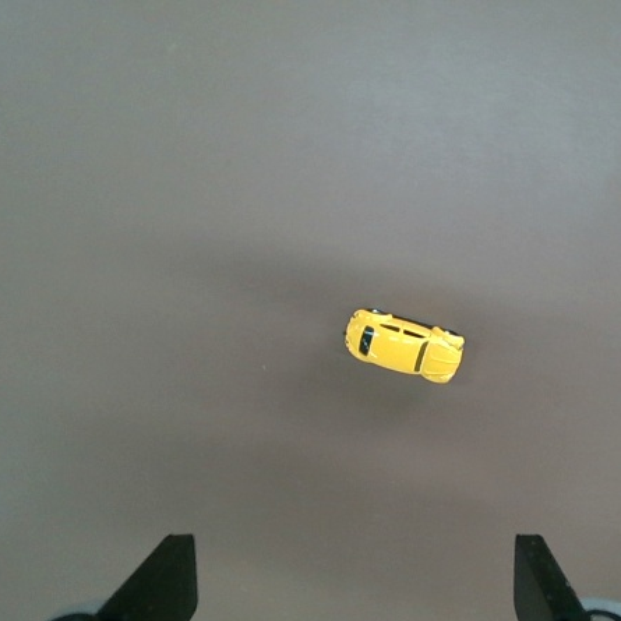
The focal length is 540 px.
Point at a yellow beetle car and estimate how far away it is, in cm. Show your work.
Location: (394, 342)
Opposite edges: (346, 328), (460, 361)
Apparent span = √((460 - 346)² + (361 - 328)²) = 119 px
True span ≈ 10.5 cm
Distance from the camera = focal length × true span / apparent span = 540 × 10.5 / 119 = 47.6 cm
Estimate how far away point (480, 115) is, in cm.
44.7
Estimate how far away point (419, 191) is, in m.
0.47
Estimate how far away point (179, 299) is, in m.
0.50
